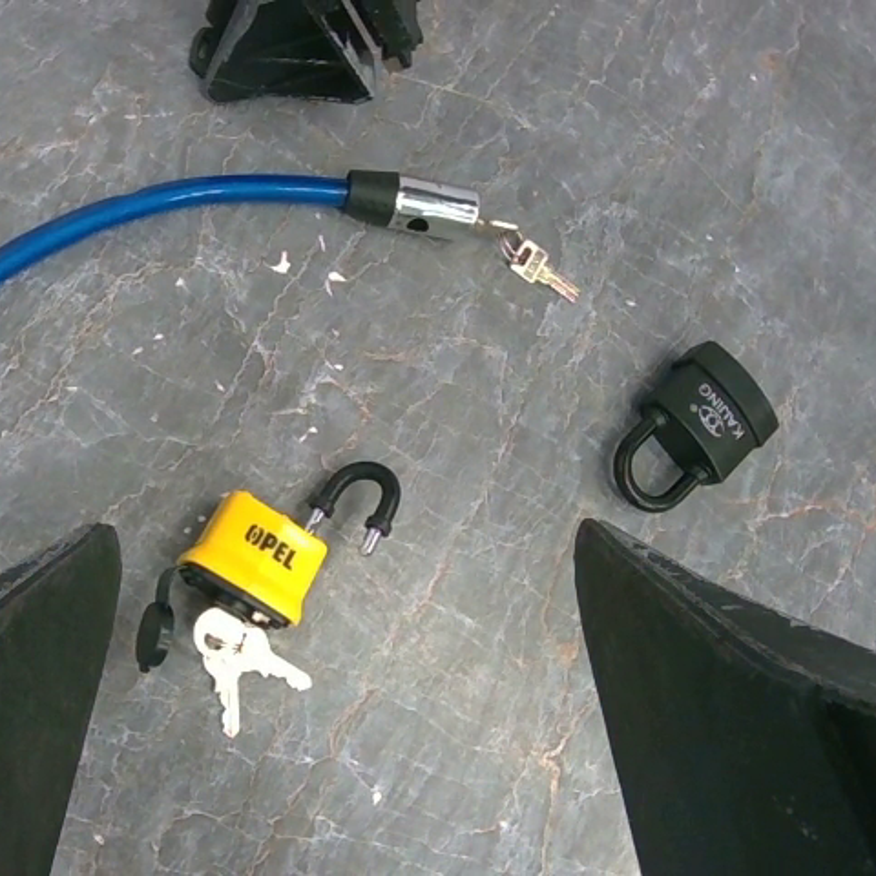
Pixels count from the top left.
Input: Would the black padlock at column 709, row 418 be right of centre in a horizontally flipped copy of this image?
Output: no
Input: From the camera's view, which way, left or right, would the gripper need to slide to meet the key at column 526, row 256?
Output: right
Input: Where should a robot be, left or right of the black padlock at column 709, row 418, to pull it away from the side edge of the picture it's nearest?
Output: left
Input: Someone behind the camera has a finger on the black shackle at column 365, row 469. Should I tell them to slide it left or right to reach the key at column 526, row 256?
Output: right
